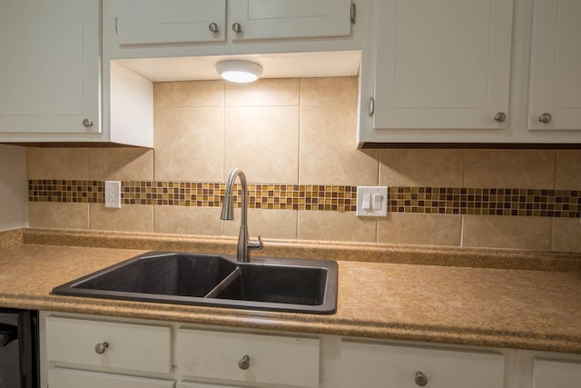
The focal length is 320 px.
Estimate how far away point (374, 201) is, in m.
1.27
